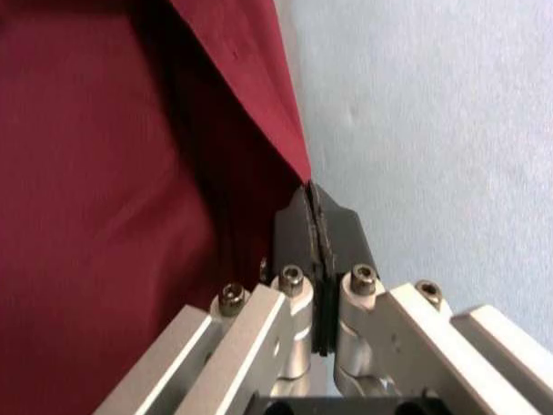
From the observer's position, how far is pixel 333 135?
44.8 centimetres

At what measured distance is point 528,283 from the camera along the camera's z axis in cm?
34.2

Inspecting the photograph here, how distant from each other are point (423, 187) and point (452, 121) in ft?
0.235

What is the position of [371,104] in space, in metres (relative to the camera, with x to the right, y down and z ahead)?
(0.135, -0.110, 0.419)

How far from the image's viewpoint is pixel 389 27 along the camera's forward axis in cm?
40.6

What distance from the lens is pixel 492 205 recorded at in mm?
357

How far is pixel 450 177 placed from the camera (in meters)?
0.375

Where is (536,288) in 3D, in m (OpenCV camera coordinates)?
(0.304, 0.071, 0.339)

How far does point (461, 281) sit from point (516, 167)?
4.76 inches

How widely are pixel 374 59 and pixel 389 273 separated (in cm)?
22.7

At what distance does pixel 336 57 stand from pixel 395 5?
9.2 centimetres

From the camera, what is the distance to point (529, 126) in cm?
34.4

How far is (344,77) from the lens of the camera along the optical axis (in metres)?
0.438

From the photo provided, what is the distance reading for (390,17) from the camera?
406 mm

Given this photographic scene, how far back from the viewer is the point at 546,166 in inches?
13.33

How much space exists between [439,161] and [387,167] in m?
0.065

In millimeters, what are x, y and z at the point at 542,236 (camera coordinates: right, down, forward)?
(311, 25, 338)
